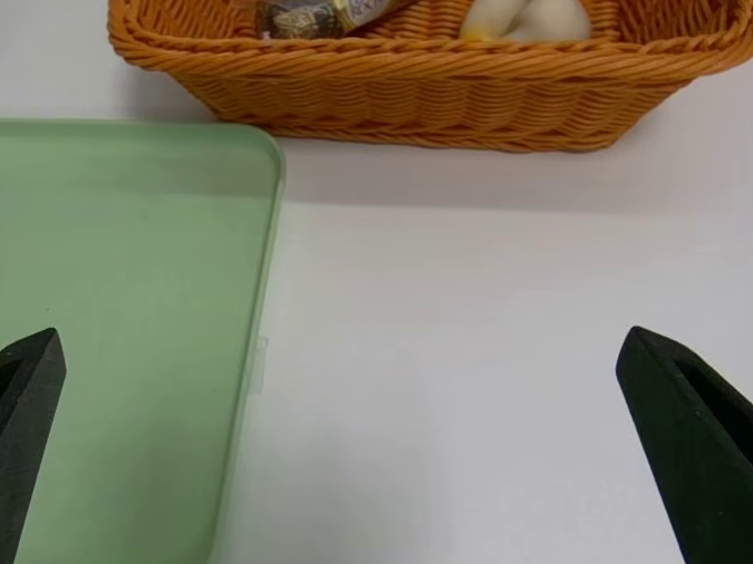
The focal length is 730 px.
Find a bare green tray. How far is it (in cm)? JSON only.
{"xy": [84, 229], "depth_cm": 40.2}
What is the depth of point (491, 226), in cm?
37.6
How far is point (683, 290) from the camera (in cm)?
34.8
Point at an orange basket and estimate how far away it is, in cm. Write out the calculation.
Position in the image: (401, 84)
Edge pixels: (132, 64), (739, 64)
Size in pixels = 739 - 132 = 607 px
Actual size ≈ 26.3 cm
Distance from the camera = focal length * actual size / size in pixels = 730 * 26.3 / 607 = 31.6 cm
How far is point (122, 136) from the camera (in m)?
0.43
